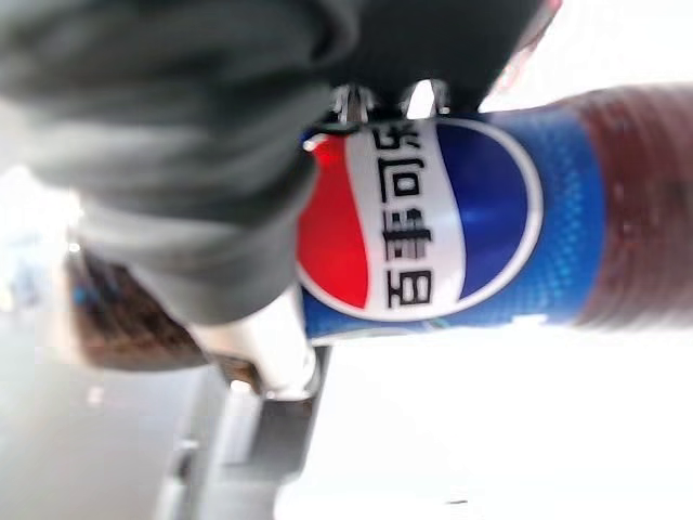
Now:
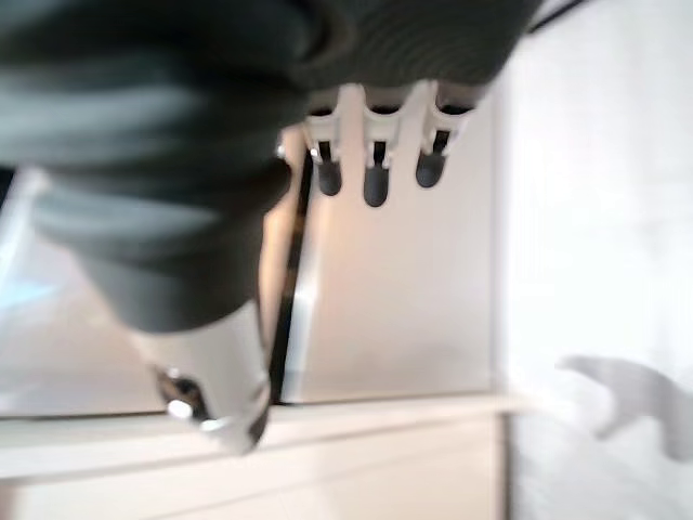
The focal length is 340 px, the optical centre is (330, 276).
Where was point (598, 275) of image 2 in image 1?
out of view
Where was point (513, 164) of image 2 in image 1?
out of view
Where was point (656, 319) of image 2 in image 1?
out of view
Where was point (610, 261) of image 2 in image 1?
out of view
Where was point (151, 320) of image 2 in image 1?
on the gripper
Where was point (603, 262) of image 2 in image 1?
out of view
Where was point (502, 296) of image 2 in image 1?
out of view
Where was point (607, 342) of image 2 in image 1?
out of view
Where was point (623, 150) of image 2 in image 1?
out of view
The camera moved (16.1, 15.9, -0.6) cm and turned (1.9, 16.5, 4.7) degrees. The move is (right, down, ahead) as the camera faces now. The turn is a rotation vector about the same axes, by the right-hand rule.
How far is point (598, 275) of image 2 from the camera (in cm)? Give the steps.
Match in image 1: out of view, so can't triangulate
Estimated depth ≈ 66.0 cm
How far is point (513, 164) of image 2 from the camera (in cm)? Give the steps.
Match in image 1: out of view, so can't triangulate
Estimated depth ≈ 85.6 cm
